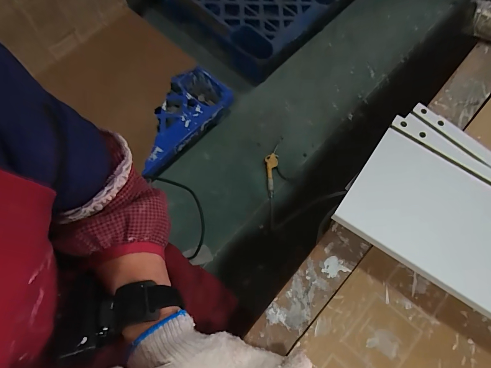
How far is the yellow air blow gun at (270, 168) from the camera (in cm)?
119.0
